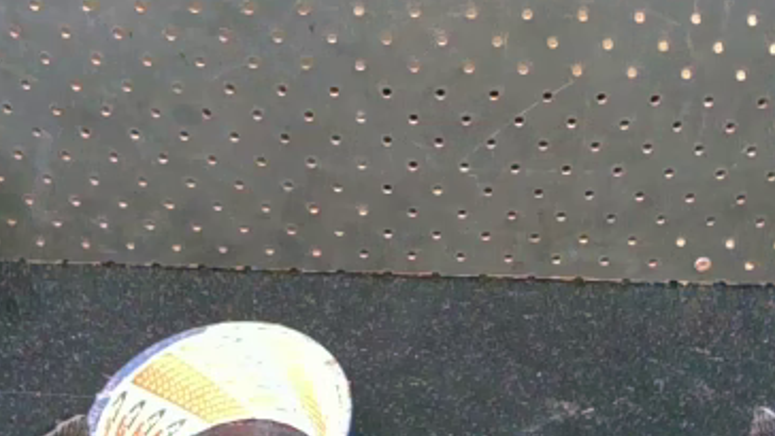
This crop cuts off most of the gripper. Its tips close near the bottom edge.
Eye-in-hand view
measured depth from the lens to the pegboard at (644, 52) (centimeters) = 31.9
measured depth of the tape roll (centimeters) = 27.9
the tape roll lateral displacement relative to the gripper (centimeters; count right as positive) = -7.6
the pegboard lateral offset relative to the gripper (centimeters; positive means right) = 9.8
